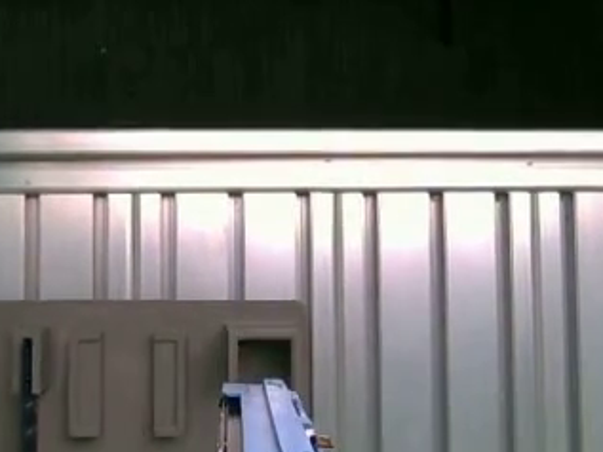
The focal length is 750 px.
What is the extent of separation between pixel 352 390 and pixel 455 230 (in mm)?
113

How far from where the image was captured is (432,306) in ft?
1.49

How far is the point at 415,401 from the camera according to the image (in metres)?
0.45

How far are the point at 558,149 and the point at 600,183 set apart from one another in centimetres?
3.3

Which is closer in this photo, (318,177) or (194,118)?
(318,177)

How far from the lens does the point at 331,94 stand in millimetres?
1262

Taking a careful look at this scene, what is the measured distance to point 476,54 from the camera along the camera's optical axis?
129.7cm

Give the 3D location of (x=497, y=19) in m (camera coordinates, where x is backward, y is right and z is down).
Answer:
(-1.305, 0.328, -0.348)

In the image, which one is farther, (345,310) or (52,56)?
(52,56)

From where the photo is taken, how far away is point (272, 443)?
0.579 ft

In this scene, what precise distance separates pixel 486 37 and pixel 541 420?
96.2cm

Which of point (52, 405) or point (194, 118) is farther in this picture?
point (194, 118)

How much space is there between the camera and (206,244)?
0.44 meters

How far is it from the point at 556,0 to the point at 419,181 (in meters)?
1.00

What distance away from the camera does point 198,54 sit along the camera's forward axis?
123.9 centimetres

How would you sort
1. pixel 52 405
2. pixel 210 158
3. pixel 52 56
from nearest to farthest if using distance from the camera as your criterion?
pixel 52 405 → pixel 210 158 → pixel 52 56

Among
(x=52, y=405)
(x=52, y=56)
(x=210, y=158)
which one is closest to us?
(x=52, y=405)

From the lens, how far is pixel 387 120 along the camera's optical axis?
1.27 metres

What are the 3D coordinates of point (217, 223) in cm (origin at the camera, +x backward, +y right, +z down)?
(-44.1, -5.0, -0.2)

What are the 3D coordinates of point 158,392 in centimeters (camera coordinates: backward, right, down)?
(-41.4, -8.0, 9.3)

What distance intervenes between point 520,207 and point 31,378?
0.30 meters

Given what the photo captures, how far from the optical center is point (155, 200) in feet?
1.43

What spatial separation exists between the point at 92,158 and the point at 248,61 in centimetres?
84.9
